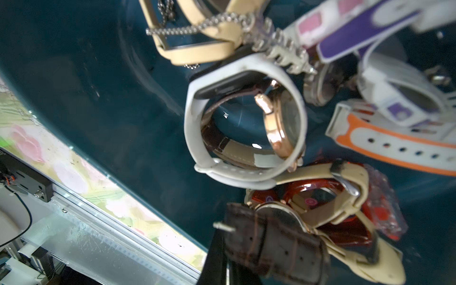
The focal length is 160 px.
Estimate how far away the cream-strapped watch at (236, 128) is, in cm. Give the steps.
Real size ≈ 6.6 cm
Endpoints: (187, 145), (304, 107)
Apparent size = sqrt((304 - 187)^2 + (145 - 107)^2) = 123 px
Depth = focal length * real size / apparent size = 160 * 6.6 / 123 = 8.6 cm
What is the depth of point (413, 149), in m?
0.067
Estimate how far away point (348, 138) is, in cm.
7.8
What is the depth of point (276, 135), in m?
0.080
